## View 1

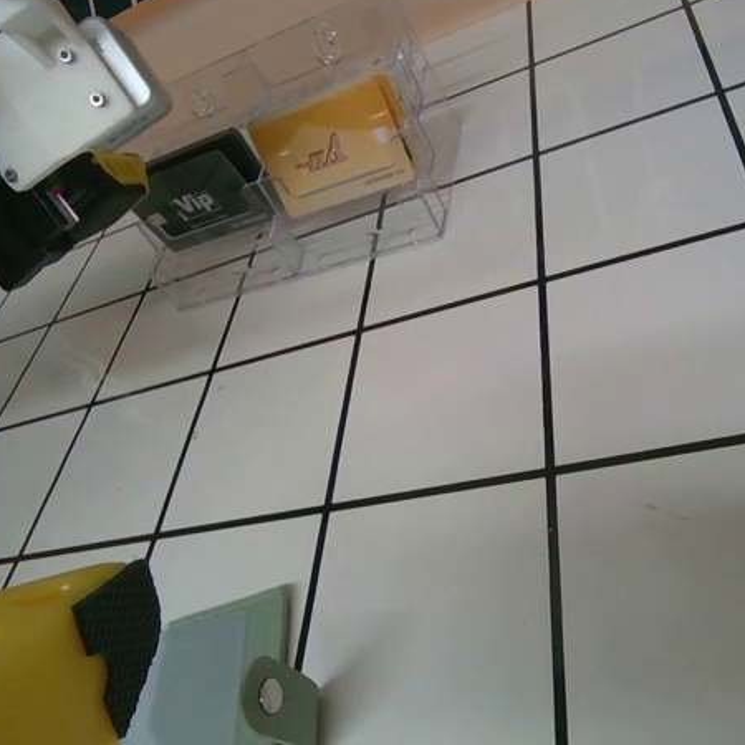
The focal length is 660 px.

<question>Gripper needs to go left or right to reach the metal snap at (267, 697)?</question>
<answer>left</answer>
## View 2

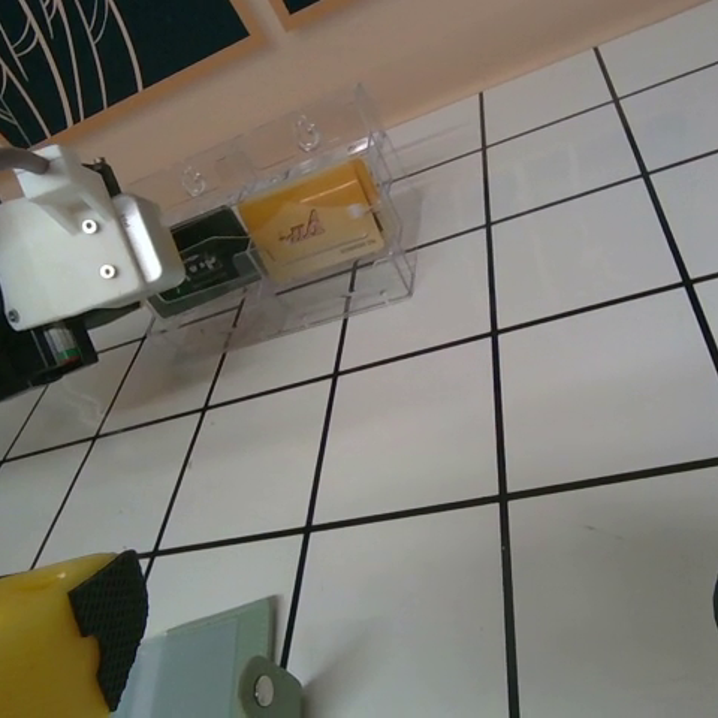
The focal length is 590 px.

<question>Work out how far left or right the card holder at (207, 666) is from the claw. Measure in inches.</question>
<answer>3.7 inches to the left</answer>
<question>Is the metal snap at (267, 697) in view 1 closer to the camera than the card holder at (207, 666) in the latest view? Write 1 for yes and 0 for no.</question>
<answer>1</answer>
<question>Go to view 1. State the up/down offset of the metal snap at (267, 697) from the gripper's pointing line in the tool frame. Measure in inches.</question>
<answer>4.2 inches down</answer>
